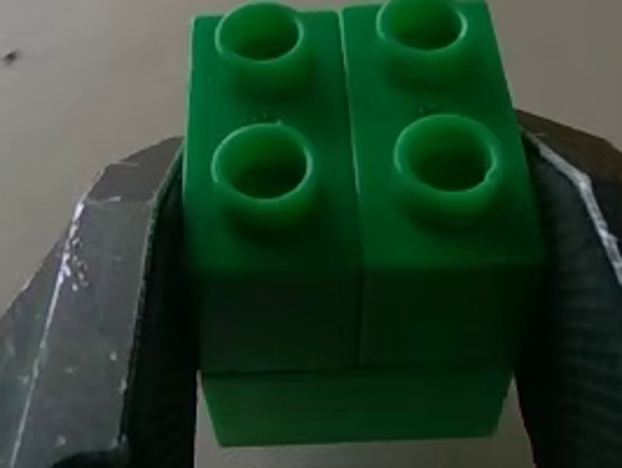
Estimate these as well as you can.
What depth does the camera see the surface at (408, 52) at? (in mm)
88 mm

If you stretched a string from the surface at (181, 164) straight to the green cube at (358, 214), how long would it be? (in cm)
1.8 cm

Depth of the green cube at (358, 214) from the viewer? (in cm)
8.2 cm

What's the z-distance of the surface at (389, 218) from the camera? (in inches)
3.2 in

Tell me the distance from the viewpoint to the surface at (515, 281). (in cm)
8.1 cm

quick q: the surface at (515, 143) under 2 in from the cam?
no

